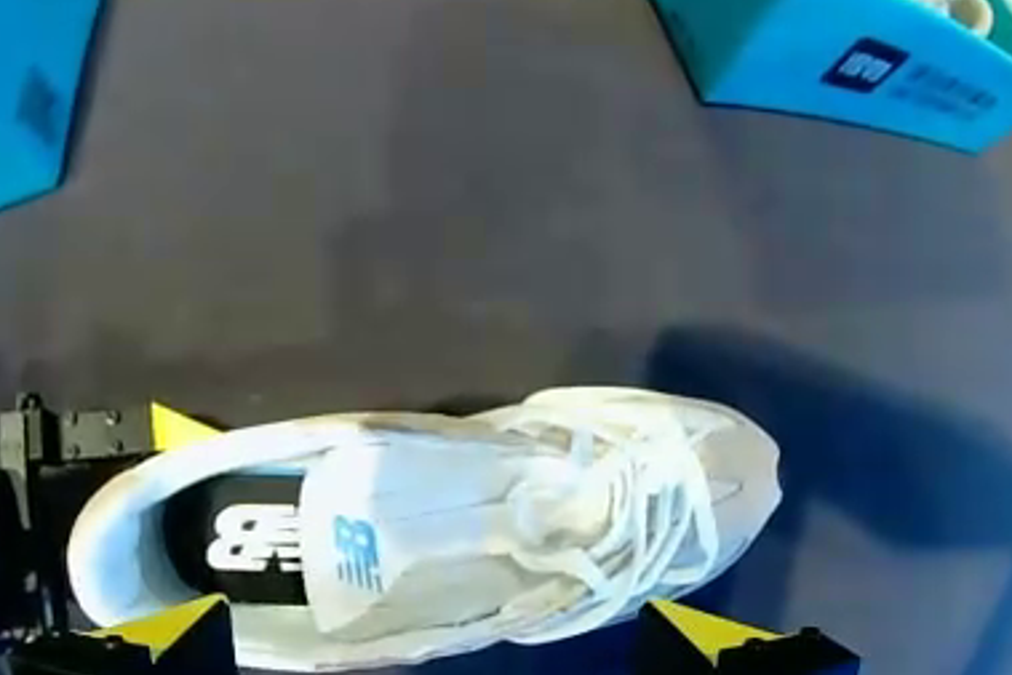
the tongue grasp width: 67 mm
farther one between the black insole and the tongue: the black insole
